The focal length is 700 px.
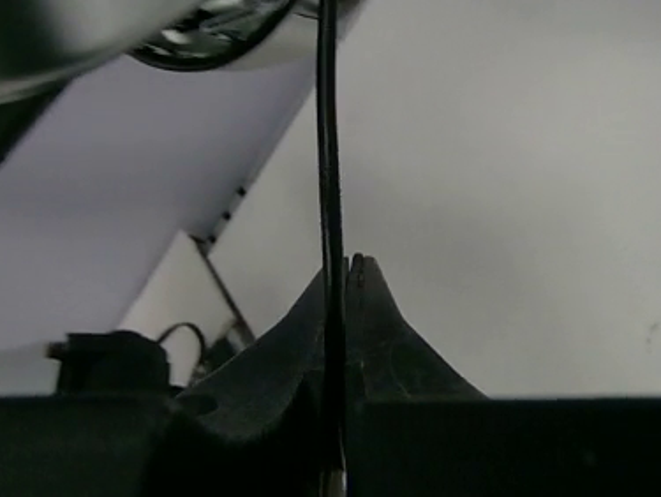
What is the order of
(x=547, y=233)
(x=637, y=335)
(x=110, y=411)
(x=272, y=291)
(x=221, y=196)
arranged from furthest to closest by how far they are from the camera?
(x=221, y=196) → (x=272, y=291) → (x=547, y=233) → (x=637, y=335) → (x=110, y=411)

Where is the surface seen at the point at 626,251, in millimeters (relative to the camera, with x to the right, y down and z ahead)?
(151, 2, 346)

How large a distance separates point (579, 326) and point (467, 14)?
27.6cm

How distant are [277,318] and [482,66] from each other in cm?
25.2

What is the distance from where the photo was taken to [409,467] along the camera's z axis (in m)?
0.03

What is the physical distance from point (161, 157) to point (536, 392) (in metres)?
0.48

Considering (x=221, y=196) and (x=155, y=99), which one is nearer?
(x=155, y=99)

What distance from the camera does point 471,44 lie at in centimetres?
50.2

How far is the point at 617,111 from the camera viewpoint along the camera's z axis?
1.247 ft

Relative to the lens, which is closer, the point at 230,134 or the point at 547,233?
the point at 547,233

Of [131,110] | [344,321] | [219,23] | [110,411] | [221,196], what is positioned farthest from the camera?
[221,196]

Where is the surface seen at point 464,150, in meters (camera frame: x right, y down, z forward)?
(0.091, -0.067, 0.468)

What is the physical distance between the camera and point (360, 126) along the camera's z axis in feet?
1.90

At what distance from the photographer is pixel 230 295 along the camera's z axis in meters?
0.64

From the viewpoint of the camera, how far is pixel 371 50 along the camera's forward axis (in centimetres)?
60.8

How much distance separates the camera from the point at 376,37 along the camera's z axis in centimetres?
61.1

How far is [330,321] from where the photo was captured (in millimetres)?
108

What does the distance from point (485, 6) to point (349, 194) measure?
7.05 inches

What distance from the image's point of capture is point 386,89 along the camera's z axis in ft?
1.86

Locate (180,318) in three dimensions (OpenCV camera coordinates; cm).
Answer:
(-14.2, 6.5, 68.2)

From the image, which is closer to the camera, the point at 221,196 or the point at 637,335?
the point at 637,335

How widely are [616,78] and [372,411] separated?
1.330 ft

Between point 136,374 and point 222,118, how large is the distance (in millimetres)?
335
